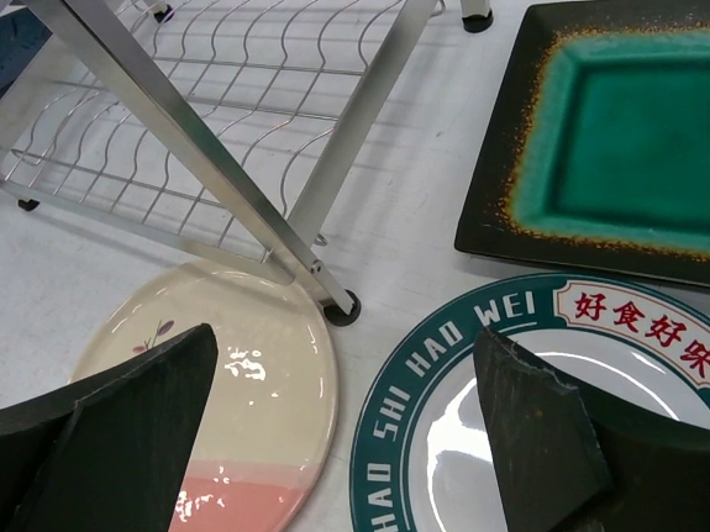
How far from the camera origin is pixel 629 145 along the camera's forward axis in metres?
0.283

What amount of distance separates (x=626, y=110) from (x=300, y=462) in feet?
0.941

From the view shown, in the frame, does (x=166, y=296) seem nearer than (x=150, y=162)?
Yes

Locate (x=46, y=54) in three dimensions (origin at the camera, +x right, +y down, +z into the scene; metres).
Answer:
(-0.302, -0.207, 0.484)

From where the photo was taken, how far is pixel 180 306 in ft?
1.179

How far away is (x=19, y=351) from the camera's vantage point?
1.324ft

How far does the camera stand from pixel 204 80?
48.5 centimetres

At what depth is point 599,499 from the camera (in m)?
0.070

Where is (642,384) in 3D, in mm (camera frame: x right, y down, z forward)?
(139, 57, 227)

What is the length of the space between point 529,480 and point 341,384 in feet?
0.645

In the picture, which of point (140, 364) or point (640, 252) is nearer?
point (140, 364)

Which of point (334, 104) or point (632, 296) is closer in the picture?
point (632, 296)

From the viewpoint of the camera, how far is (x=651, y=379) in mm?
226

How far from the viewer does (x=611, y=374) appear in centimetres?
23.4

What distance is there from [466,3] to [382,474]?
34.2 cm

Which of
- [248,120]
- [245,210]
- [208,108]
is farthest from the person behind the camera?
[208,108]

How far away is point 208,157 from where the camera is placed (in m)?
0.182

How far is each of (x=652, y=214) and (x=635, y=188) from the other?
0.019 m

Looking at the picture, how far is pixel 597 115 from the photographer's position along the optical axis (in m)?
0.299

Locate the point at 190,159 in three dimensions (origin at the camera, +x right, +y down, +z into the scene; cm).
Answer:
(-6.3, -4.0, 18.7)

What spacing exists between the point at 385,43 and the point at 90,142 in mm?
358

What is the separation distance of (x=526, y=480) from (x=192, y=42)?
0.553 metres

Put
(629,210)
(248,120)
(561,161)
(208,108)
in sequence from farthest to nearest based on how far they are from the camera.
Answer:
1. (208,108)
2. (248,120)
3. (561,161)
4. (629,210)
